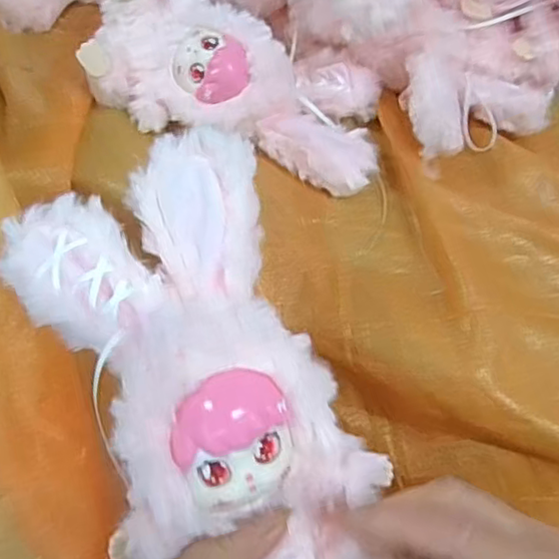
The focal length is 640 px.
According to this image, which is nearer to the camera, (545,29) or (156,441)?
(156,441)

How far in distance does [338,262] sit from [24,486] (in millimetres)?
223

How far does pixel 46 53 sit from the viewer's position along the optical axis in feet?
1.61

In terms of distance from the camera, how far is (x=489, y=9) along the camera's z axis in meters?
0.49

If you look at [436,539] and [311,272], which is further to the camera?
[311,272]

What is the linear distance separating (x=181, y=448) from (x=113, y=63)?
30.7 cm

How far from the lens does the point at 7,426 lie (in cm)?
32.7

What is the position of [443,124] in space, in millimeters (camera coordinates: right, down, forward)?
(109, -103, 426)

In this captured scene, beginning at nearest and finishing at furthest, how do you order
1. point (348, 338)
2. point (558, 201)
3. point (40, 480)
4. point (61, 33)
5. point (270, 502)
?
point (270, 502) → point (40, 480) → point (348, 338) → point (558, 201) → point (61, 33)

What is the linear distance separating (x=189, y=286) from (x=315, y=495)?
0.349 ft

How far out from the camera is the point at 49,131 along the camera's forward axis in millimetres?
448

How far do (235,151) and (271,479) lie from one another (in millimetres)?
148

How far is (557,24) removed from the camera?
48.8cm

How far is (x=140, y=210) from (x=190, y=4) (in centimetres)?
22.4

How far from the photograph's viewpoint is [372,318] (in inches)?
15.58

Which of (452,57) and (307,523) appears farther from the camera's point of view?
(452,57)

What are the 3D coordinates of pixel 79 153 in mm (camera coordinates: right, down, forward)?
(-144, -90, 449)

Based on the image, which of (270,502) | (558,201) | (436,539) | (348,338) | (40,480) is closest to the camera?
(436,539)

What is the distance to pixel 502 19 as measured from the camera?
1.635ft

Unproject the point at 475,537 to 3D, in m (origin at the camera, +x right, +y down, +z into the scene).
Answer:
(0.071, 0.094, 0.243)

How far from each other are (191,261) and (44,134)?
22.2 cm

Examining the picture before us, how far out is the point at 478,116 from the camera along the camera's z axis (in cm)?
47.4

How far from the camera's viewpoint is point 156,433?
10.27 inches
